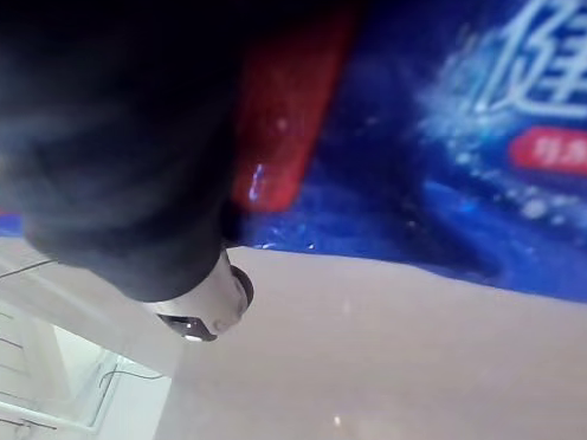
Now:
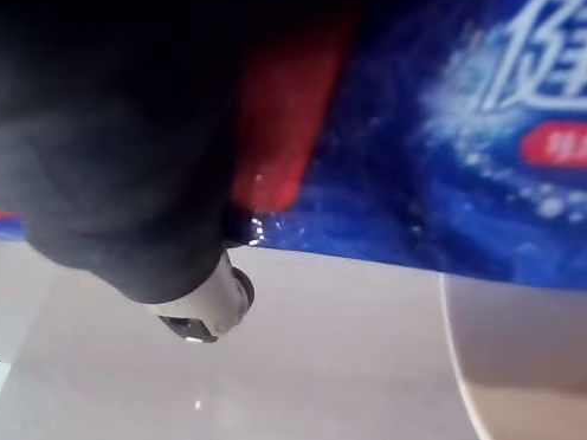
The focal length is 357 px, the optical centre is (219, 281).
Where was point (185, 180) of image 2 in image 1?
on the gripper
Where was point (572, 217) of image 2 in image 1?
on the gripper
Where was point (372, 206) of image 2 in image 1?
on the gripper
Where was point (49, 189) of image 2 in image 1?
on the gripper
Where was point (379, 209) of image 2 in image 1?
on the gripper
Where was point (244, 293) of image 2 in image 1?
on the gripper
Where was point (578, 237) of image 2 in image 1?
on the gripper
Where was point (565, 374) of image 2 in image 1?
out of view
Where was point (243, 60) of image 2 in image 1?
on the gripper
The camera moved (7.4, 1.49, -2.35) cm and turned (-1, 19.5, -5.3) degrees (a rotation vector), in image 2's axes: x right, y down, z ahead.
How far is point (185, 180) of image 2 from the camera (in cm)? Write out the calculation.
Match in image 1: it moves with the camera, so can't triangulate
Depth ≈ 6.7 cm
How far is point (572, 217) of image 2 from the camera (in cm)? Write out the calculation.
Match in image 1: it moves with the camera, so can't triangulate
Depth ≈ 6.1 cm
